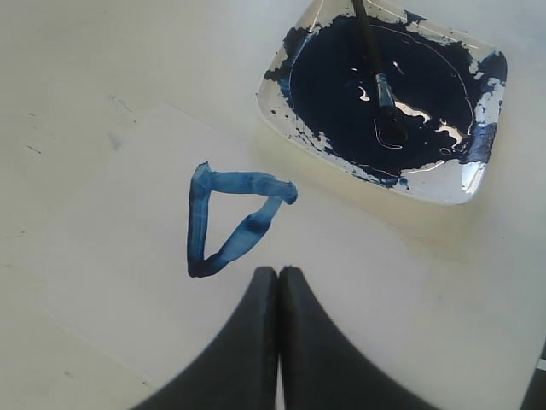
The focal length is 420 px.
lens-to-point (459, 73) distance - 0.47 meters
point-to-point distance point (83, 106)–point (270, 108) - 0.18 meters
closer to camera (point (87, 290) vs point (287, 119)) - point (87, 290)
line length point (87, 290) to point (287, 119) - 0.23 meters
extra depth of point (83, 106) over point (465, 331) - 0.07 meters
